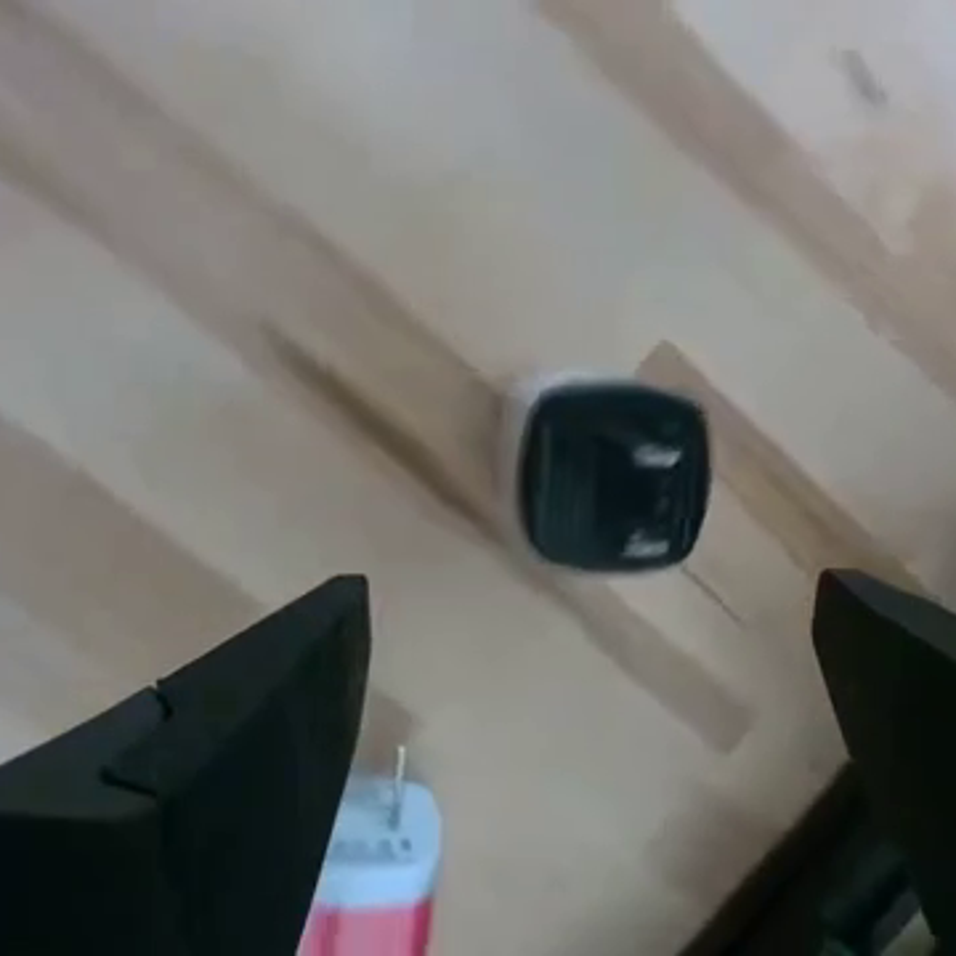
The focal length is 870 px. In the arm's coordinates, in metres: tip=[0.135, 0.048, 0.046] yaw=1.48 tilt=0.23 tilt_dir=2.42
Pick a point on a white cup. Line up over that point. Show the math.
White cup: pixel (606, 474)
Spot straight below the gripper: (579, 563)
Gap right in the picture ≈ 0.004 m
Gap up in the picture ≈ 0.014 m
Picture right, in the arm's axes = (cos(yaw), sin(yaw)) = (cos(1.48), sin(1.48)) = (0.091, 0.996)
Picture up, in the arm's axes = (-sin(yaw), cos(yaw)) = (-0.996, 0.091)
Move = gap right × picture right + gap up × picture up = 0.004 × (0.091, 0.996) + 0.014 × (-0.996, 0.091) = (-0.014, 0.005) m
New position = tip + move = (0.135, 0.048) + (-0.014, 0.005) = (0.121, 0.053) m
Length of the move = √((-0.014)² + 0.005²) = 0.015 m
Lined up already (within 0.02 m)? 0.015 < 0.02, so yes
